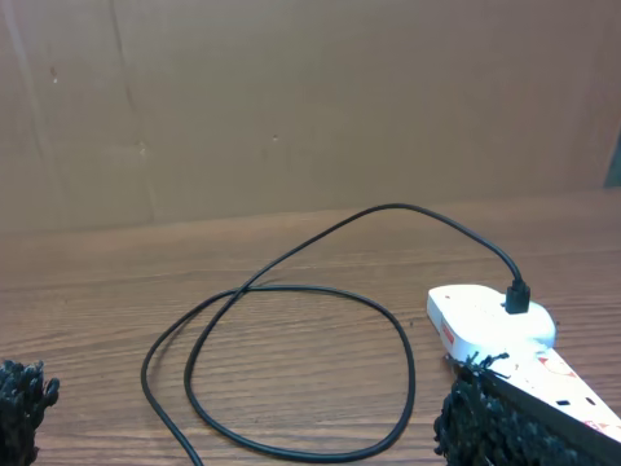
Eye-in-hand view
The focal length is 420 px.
The lateral shift required before the jaws line up with the strip @ [487, 322] is 0.166 m to the right.
Along the gripper's pointing direction, the strip @ [487, 322] lies ahead of the fingertips by 0.169 m.
